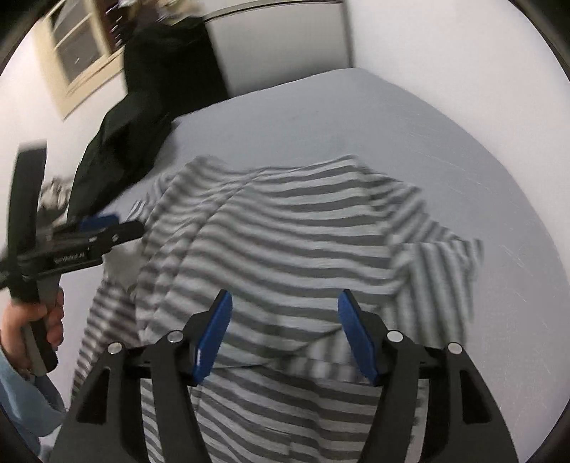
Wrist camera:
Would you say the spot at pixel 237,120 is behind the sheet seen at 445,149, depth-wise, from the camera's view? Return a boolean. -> true
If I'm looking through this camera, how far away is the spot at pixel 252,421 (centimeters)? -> 13.4 centimeters
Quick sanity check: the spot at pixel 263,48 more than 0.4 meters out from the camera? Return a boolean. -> true
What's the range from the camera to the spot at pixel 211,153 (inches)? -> 15.4 inches
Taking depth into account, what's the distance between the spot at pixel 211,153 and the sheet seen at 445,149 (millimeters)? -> 430 millimeters
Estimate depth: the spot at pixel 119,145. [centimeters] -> 30.9 centimeters
